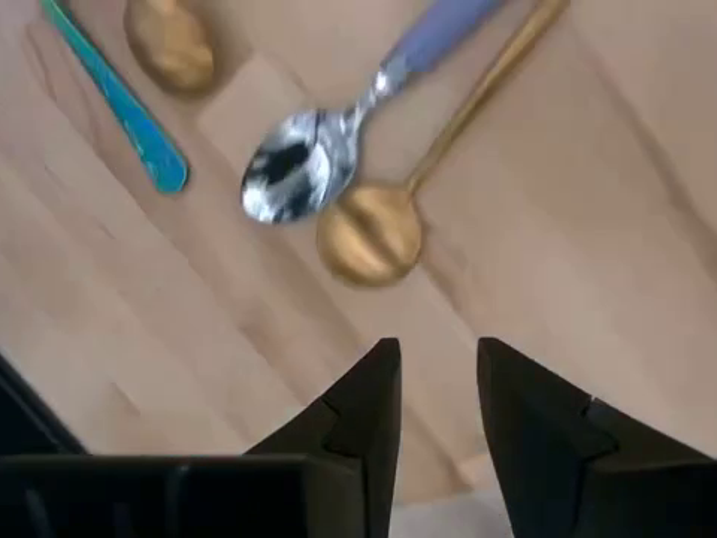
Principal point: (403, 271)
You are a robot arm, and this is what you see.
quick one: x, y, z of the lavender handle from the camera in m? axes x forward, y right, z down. [0.159, 0.013, -0.082]
